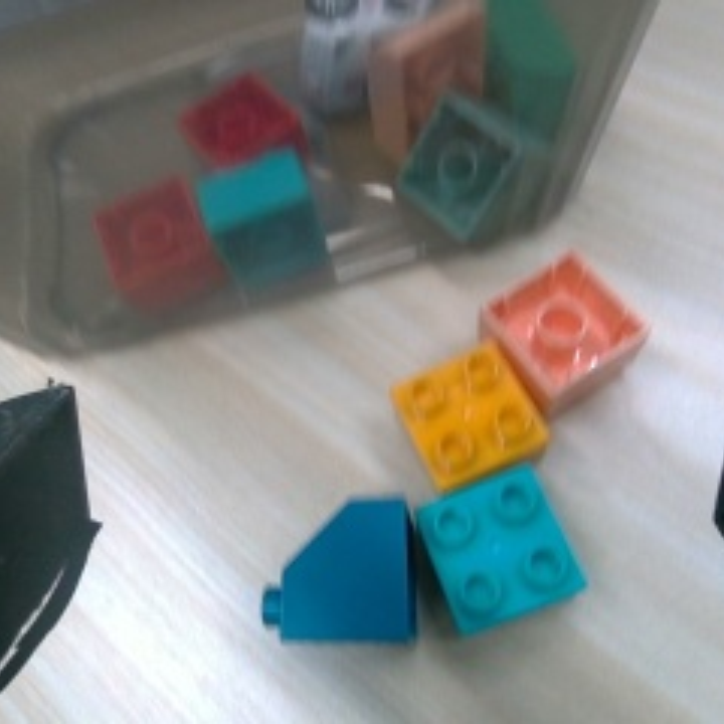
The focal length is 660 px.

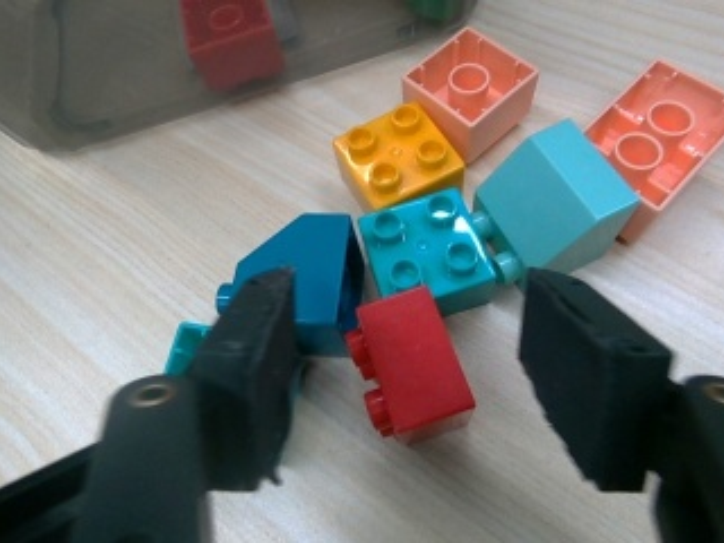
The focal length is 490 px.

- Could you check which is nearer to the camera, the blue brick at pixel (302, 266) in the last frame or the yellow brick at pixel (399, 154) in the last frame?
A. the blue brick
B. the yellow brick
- A
